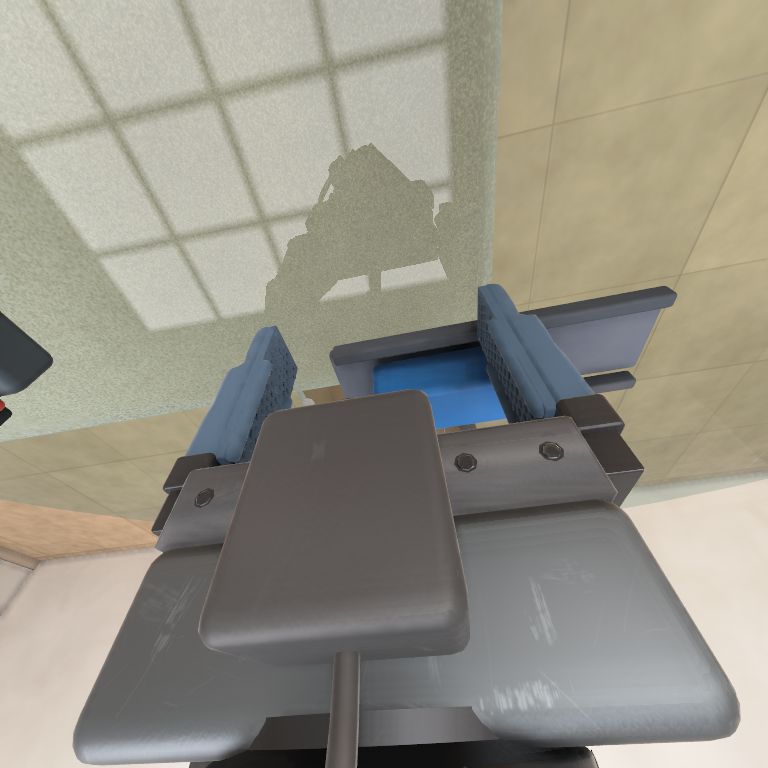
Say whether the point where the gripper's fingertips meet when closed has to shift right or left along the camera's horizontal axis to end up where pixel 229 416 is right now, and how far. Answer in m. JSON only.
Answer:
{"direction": "left", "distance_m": 0.051}

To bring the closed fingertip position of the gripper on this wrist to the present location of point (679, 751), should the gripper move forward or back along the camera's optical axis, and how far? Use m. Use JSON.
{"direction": "forward", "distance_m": 1.027}

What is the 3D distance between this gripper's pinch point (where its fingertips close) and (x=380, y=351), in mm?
12

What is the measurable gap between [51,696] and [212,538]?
2.883m

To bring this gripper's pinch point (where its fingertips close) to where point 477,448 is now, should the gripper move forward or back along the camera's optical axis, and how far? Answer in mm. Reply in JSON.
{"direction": "back", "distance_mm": 86}

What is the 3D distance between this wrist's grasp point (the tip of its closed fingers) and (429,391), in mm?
39

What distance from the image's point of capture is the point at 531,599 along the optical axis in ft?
0.159

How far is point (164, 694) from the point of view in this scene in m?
0.049

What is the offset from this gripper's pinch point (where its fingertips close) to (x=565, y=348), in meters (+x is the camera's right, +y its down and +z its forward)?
(0.106, 0.006, 0.024)

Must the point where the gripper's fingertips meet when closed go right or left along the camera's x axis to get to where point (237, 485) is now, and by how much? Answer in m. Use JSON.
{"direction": "left", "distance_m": 0.033}

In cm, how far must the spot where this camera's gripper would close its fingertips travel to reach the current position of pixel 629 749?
200.2

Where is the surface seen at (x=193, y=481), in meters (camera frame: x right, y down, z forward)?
(-0.047, 0.024, 0.079)

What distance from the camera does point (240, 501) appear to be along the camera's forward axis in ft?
0.153

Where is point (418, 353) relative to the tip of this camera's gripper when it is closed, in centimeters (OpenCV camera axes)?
(2.2, 0.9, 2.3)

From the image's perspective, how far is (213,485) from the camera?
0.077 m

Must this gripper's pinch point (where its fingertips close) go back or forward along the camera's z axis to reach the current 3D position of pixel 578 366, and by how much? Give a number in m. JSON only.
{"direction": "forward", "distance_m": 0.034}

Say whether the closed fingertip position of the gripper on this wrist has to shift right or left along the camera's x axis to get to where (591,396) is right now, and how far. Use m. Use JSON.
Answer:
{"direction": "right", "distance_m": 0.057}

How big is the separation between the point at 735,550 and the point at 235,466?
2.466 metres

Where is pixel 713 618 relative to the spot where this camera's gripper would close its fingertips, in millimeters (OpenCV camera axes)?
(1478, 1077, 1262)

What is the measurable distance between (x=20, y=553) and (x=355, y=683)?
137.77 inches
